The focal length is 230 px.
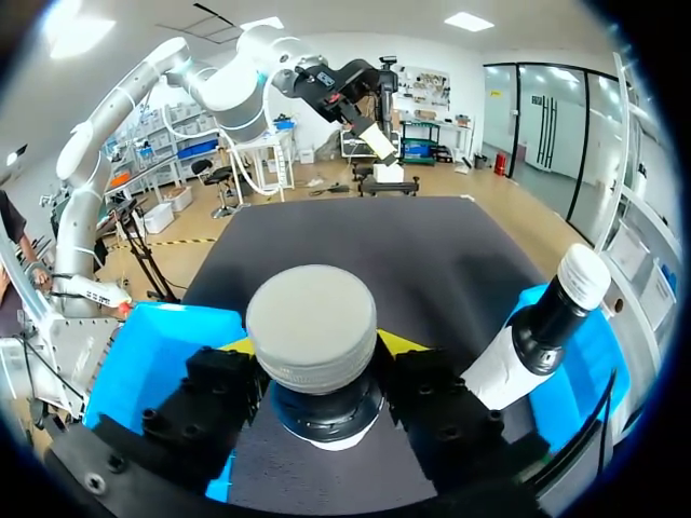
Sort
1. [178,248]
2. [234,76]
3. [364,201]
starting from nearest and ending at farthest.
[234,76]
[364,201]
[178,248]

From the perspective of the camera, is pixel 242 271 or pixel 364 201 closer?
pixel 242 271

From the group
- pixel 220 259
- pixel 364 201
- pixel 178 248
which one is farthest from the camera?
pixel 178 248

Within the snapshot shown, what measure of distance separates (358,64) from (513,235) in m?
2.369

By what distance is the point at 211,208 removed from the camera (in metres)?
2.500

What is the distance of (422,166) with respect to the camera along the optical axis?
11.375 ft

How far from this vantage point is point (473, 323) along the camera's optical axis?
0.267 metres

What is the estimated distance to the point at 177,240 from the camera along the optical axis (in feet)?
6.540

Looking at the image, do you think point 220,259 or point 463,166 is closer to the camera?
point 220,259

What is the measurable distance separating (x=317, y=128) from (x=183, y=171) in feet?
9.133

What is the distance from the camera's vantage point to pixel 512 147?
315.8 centimetres

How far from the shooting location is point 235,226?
0.519 meters

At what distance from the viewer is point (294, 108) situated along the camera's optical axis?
140.11 inches

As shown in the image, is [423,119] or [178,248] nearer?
[178,248]

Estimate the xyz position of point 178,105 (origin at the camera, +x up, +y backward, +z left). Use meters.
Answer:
(2.839, -2.939, 2.965)

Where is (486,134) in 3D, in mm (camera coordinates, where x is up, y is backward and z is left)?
(2679, -3786, -3468)

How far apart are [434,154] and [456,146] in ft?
2.842

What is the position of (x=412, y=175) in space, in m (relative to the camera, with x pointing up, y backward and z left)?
(1.142, -3.100, -1.180)

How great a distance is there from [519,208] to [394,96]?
3.058 meters

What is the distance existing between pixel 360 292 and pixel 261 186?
303.2cm

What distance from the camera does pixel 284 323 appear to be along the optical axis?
72 millimetres

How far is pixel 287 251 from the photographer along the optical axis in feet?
1.388

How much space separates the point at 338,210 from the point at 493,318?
1.338 feet
